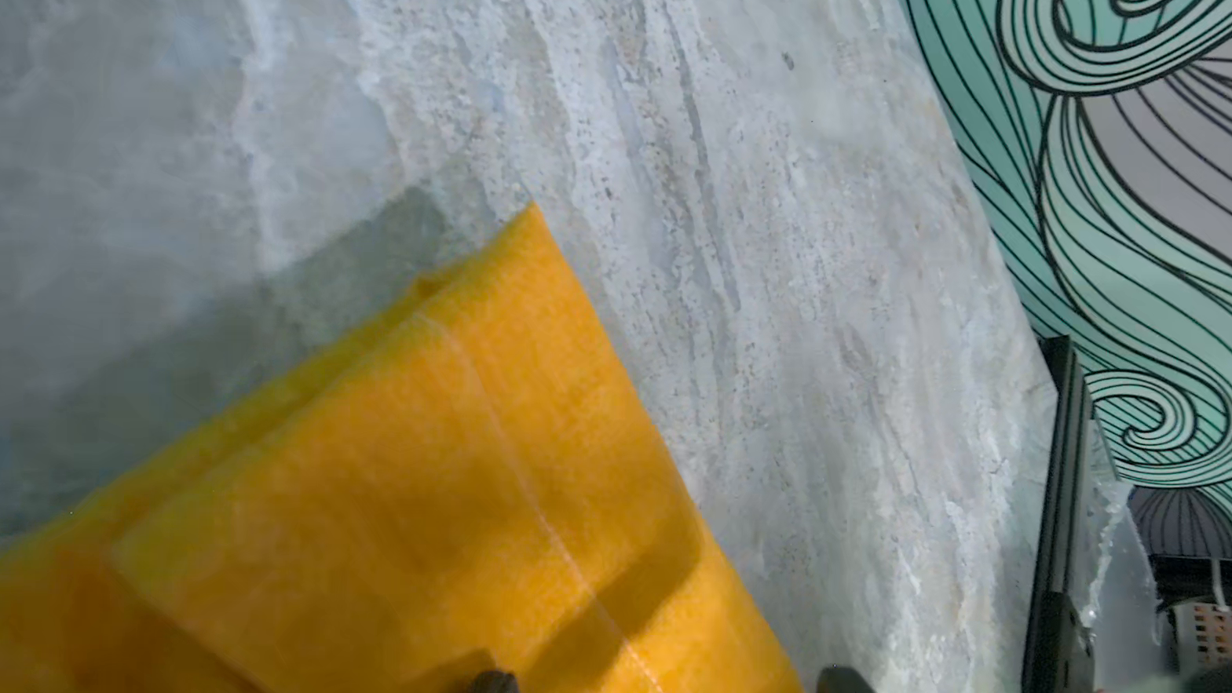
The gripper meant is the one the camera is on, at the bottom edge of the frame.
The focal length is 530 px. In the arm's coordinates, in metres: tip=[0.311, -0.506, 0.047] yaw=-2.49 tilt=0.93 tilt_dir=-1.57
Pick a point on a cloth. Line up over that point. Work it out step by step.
Cloth: at (495, 486)
Spot straight below the gripper: (587, 656)
Gap right in the picture ≈ -0.024 m
Gap up in the picture ≈ 0.035 m
Picture right, in the arm's axes = (cos(yaw), sin(yaw)) = (cos(-2.49), sin(-2.49)) = (-0.795, -0.606)
Picture up, in the arm's axes = (-sin(yaw), cos(yaw)) = (0.606, -0.795)
Move = gap right × picture right + gap up × picture up = -0.024 × (-0.795, -0.606) + 0.035 × (0.606, -0.795) = (0.040, -0.013) m
Target = tip + move = (0.311, -0.506) + (0.040, -0.013) = (0.351, -0.519) m
Length of the move = √(0.040² + (-0.013)²) = 0.042 m
Lined up to begin with (within 0.02 m)? 0.042 ≥ 0.02, so no
